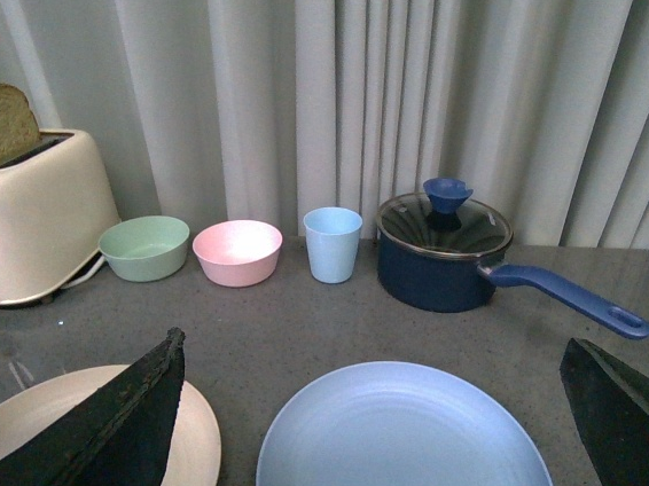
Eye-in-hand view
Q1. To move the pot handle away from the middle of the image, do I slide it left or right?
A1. Right

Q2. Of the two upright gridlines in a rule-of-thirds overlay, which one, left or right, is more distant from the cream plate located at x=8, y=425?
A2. Right

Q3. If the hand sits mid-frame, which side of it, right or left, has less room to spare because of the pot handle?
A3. Right

